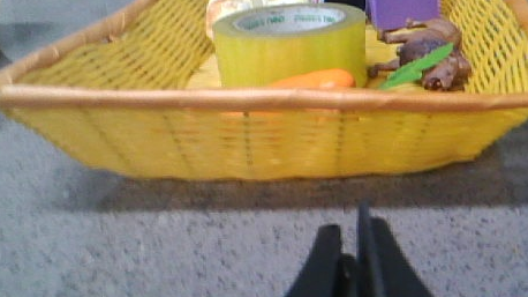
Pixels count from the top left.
Hey, is the tape at <266, 45> within 10 cm of your fingertips right now? Yes or no?
=> No
What left-right shift would put the TCP in line with the carrot at <330, 78>? Tell me briefly.
=> 1.2 cm to the left or so.
Along the line the hand is pointing, how far ahead of the fingertips does the carrot at <330, 78> lie? Tell me briefly.
=> 20.6 cm in the pointing direction.
